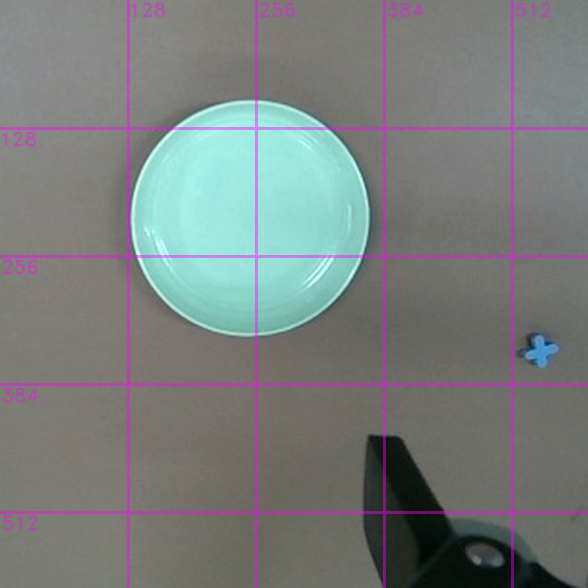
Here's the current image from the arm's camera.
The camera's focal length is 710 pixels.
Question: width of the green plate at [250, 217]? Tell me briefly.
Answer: Maybe 20.1 cm.

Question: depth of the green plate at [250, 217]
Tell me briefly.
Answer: About 61.8 cm.

